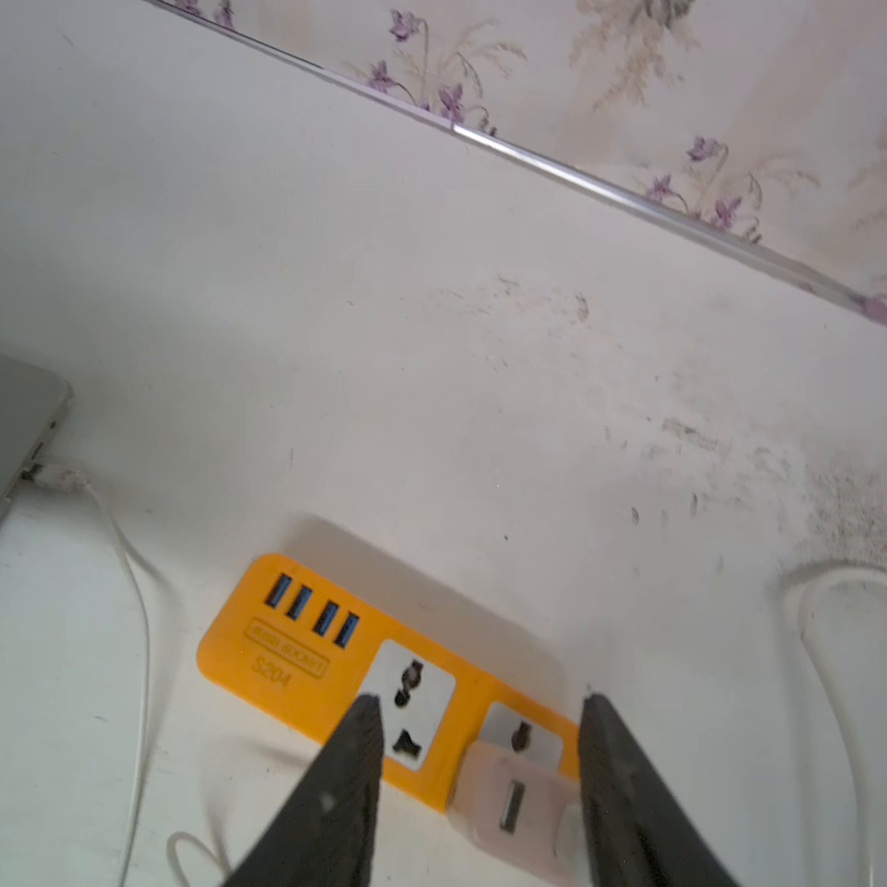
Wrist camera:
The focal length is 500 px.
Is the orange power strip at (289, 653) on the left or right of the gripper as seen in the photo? Left.
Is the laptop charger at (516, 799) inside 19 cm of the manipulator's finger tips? Yes.
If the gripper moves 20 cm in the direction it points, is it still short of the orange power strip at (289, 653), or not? No.
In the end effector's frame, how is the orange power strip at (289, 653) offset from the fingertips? Left: 7.2 cm / down: 6.8 cm / forward: 7.6 cm.
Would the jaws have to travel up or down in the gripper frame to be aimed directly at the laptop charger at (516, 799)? Down.
